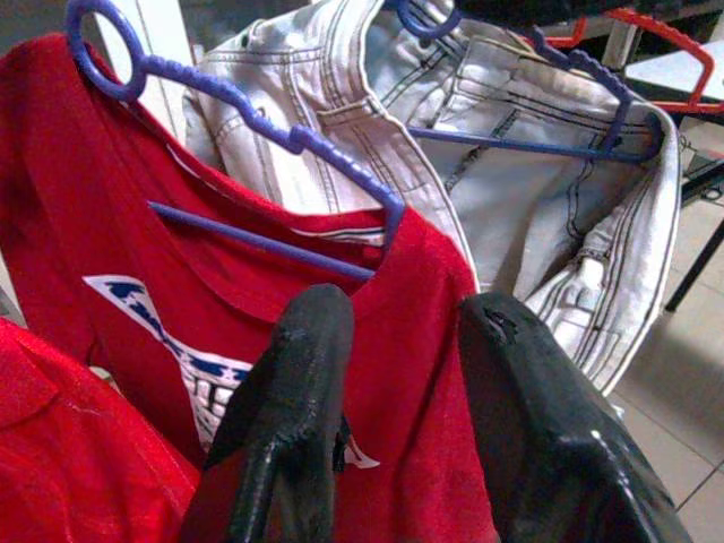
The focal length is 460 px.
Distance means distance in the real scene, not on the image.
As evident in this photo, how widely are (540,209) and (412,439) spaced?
0.194m

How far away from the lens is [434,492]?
0.248 m

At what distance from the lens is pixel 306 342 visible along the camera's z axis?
2.92 inches

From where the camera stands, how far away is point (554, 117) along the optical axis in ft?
0.988

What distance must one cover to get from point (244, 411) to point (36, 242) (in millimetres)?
291

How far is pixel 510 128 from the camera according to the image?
308 mm

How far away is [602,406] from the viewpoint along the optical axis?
6.4 centimetres

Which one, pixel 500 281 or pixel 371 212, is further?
pixel 500 281

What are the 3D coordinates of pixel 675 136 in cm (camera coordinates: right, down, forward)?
(19.0, -8.4, 28.0)

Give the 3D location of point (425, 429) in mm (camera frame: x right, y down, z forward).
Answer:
(31, 80, 234)

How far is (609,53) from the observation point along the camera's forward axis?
1.365ft

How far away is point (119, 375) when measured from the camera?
1.082ft

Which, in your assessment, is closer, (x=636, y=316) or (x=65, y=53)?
(x=65, y=53)

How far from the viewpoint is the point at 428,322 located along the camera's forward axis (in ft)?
0.667

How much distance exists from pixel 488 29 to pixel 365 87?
0.352ft

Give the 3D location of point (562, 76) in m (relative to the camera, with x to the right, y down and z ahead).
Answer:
(0.124, -0.123, 0.287)

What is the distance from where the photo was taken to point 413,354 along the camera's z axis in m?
0.213

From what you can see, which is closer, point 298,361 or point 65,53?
point 298,361

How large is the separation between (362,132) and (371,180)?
0.229ft

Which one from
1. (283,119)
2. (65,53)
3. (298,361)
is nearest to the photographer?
(298,361)

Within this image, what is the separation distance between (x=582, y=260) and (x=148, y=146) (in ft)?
0.891

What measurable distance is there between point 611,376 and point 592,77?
0.183 metres

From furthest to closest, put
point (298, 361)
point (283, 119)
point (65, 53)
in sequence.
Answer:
point (283, 119) → point (65, 53) → point (298, 361)
